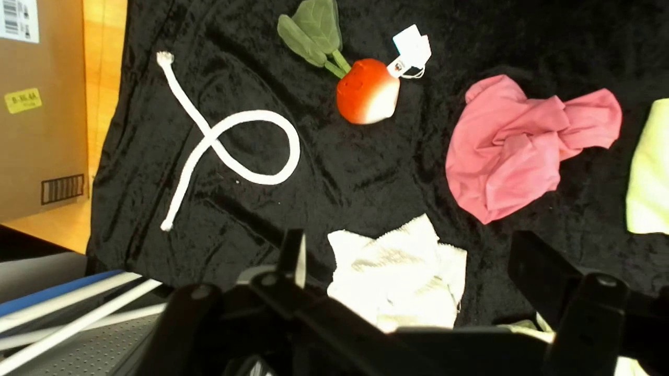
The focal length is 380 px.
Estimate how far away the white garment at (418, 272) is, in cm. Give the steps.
Actual span ≈ 18.8 cm
Edges: (333, 278), (465, 269)
Span in the image = √((465 − 333)² + (278 − 269)²) = 132 px
Distance = focal length × actual span / span in the image = 380 × 18.8 / 132 = 54.1 cm
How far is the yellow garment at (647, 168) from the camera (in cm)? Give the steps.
Actual span ≈ 13.7 cm
Edges: (647, 120), (647, 233)
Span in the image = 233 − 120 = 113 px
Distance = focal length × actual span / span in the image = 380 × 13.7 / 113 = 46.1 cm
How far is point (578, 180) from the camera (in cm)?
49.1
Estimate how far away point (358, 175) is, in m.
0.553
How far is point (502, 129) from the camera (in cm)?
46.3
